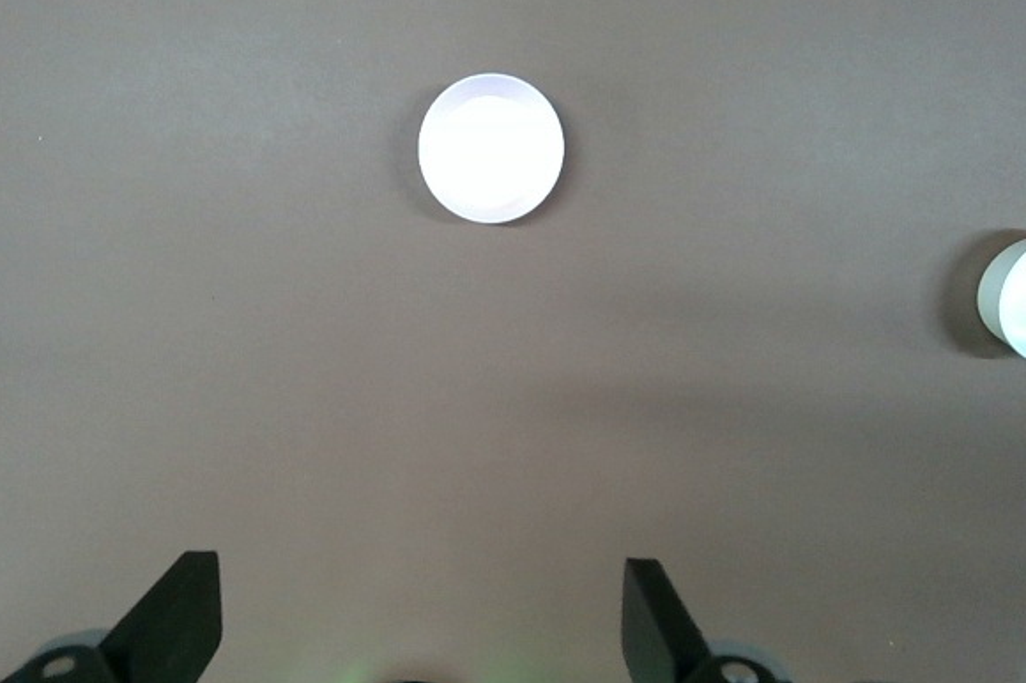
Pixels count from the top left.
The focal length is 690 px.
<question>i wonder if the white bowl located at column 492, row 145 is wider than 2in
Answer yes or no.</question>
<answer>yes</answer>
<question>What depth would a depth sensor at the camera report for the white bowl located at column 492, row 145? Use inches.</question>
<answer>approx. 23.6in</answer>
